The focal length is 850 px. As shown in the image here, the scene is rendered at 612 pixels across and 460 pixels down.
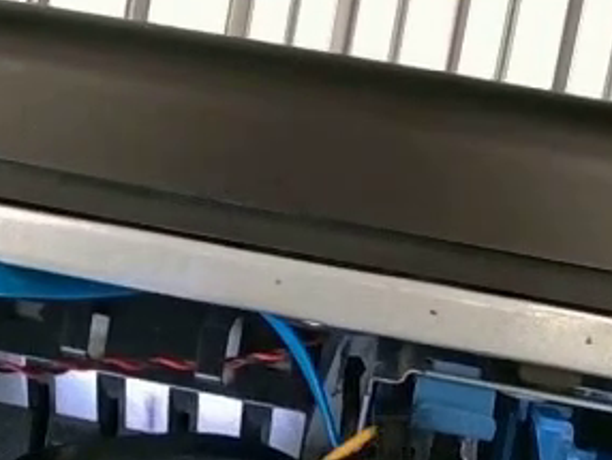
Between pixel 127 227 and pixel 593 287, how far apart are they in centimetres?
8.5

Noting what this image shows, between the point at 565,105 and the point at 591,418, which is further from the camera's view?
the point at 591,418

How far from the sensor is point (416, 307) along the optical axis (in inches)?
5.92

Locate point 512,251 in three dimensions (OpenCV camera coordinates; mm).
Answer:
(36, 4, 147)

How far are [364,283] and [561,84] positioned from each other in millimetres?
198

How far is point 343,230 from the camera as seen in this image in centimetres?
15.1

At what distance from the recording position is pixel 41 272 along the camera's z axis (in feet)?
0.551

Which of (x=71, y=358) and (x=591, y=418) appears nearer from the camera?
(x=591, y=418)

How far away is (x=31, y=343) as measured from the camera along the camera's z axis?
23.0 centimetres

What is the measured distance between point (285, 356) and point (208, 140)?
0.277 feet

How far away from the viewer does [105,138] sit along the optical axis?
155 millimetres

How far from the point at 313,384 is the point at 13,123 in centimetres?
9.9

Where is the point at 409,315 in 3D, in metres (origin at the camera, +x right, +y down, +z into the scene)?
(0.019, 0.016, 0.151)

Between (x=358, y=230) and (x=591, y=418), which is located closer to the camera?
(x=358, y=230)

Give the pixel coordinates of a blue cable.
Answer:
(313,384)

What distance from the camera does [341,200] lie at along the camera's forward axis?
0.493 feet

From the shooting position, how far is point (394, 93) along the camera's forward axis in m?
0.152

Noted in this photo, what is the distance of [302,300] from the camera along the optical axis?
15.3 cm
